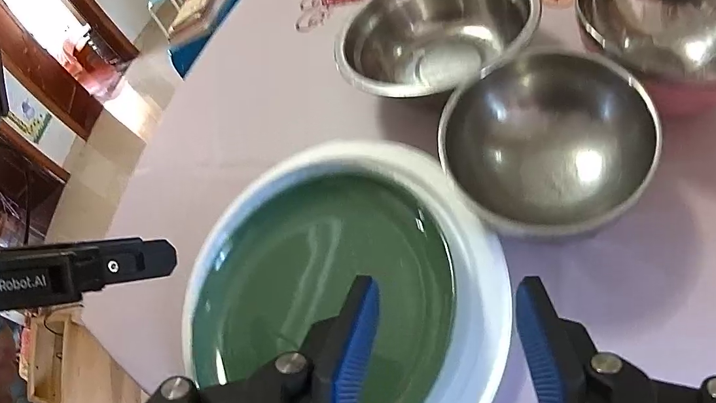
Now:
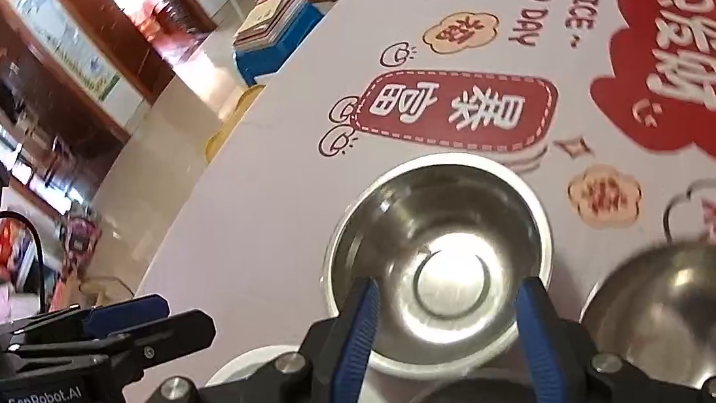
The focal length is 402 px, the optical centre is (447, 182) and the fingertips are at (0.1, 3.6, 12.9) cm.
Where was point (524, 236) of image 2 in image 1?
[509, 5]
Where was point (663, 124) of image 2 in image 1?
out of view
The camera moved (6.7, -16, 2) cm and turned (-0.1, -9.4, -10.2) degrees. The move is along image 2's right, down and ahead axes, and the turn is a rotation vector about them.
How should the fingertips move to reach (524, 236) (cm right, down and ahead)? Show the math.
In image 1: (509, 5)
Lens distortion: too large to triangulate
Depth ≈ 25.1 cm
Right of the camera = (x - centre x) × depth / focal length = (524 - 447) × 25.1 / 402 = 4.8 cm
Down from the camera = (y - centre y) × depth / focal length = (236 - 182) × 25.1 / 402 = 3.4 cm
Offset = (right, down, depth) - fingertips = (4.8, 3.4, 25.1) - (0.1, 3.6, 12.9) = (4.7, -0.2, 12.2) cm
Between the fingers? no
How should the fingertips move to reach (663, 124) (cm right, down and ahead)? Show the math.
In image 1: out of view, so can't triangulate
Depth ≈ 30.0 cm
Right of the camera ≈ 18.1 cm
Down from the camera ≈ -4.8 cm
Offset = (right, down, depth) - fingertips = (18.1, -4.8, 30.0) - (0.1, 3.6, 12.9) = (18.0, -8.4, 17.1) cm
Between the fingers? no
